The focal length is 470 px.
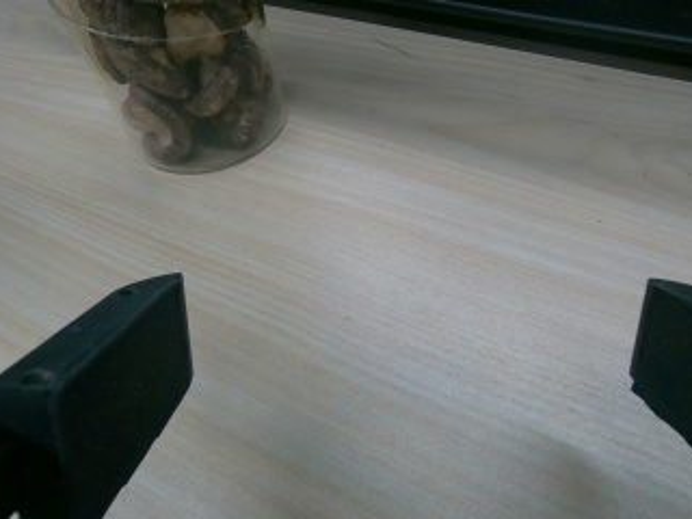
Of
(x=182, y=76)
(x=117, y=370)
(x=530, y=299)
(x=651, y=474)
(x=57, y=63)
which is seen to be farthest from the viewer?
(x=57, y=63)

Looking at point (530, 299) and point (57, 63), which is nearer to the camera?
point (530, 299)

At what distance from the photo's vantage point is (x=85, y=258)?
0.536 ft

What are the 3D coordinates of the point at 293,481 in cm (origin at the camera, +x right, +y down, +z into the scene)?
(-1.2, 5.2, 11.0)

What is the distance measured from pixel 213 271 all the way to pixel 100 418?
93 mm

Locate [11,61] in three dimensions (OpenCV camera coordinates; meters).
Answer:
(-0.184, -0.109, 0.265)

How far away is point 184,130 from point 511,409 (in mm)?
143

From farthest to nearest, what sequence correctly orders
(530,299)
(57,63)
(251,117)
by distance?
(57,63)
(251,117)
(530,299)

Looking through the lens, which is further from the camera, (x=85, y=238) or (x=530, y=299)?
(x=85, y=238)

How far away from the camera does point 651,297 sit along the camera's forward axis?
0.08 metres

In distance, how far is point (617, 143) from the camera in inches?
6.78

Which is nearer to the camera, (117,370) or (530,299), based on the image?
(117,370)

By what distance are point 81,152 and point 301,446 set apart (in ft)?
0.54

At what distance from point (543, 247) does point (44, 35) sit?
0.999ft

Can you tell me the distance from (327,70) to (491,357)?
163 millimetres

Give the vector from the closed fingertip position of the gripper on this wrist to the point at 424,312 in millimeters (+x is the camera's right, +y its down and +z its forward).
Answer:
(9, 9, 23)

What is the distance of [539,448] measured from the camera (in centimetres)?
10.8

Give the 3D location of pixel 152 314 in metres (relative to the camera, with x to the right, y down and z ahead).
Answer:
(-0.031, 0.009, 0.076)

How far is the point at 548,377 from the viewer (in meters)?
0.12

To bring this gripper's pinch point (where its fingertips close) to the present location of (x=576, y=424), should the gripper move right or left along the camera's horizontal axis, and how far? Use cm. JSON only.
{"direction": "right", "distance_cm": 4.2}

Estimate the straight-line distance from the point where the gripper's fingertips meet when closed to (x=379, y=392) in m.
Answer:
0.03

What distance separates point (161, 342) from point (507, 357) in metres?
0.09

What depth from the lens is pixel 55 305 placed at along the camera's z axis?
152 millimetres

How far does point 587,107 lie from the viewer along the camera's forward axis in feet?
0.62

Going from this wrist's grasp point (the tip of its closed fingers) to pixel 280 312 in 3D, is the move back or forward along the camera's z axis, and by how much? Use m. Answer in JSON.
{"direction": "forward", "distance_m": 0.029}

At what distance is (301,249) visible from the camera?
15.5 centimetres

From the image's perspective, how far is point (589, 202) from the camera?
155mm
